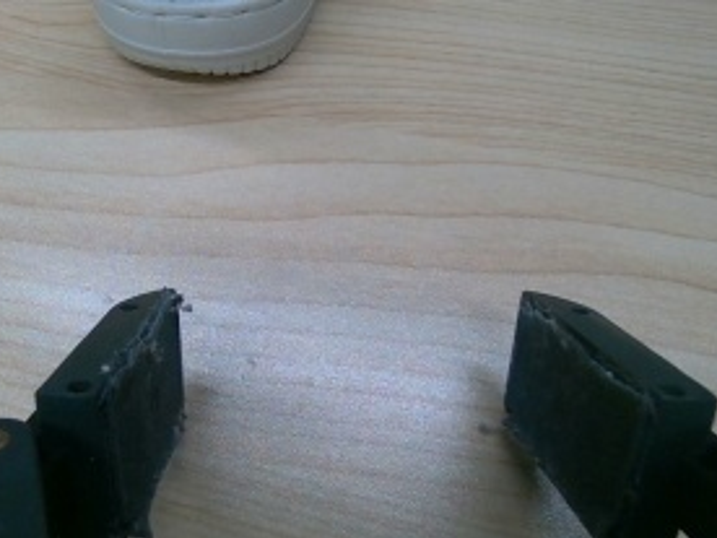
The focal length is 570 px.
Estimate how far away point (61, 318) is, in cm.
11.6
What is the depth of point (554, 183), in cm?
13.5
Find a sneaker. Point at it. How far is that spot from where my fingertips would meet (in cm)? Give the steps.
Where the fingertips would meet: pixel (345, 344), depth: about 11.2 cm
Sneaker: pixel (227, 37), depth: about 13.9 cm
Forward = object depth - fingertip depth = 13.9 - 11.2 = 2.7 cm
Right of the fingertips: about -2.7 cm
Down from the fingertips: about -7.4 cm
Straight-line distance = sqrt(forward^2 + right^2 + down^2) = sqrt(2.7^2 + (-2.7)^2 + (-7.4)^2) = 8.3 cm
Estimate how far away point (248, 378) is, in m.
0.110
